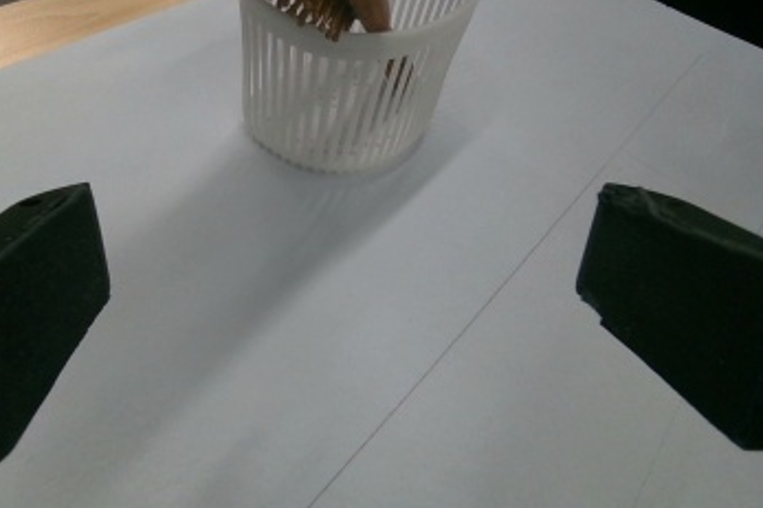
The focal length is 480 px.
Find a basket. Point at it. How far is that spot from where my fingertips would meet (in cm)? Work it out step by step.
Where the fingertips would meet: pixel (333, 223), depth ~ 10.8 cm
Basket: pixel (339, 95), depth ~ 22.4 cm
Forward = object depth - fingertip depth = 22.4 - 10.8 = 11.6 cm
Right of the fingertips ~ 0.8 cm
Down from the fingertips ~ -6.5 cm
Straight-line distance = sqrt(forward**2 + right**2 + down**2) = sqrt(11.6**2 + 0.8**2 + (-6.5)**2) = 13.3 cm
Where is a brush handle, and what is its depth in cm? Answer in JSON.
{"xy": [372, 7], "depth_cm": 18.4}
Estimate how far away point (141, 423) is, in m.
0.186
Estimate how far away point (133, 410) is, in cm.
18.8
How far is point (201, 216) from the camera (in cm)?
24.7
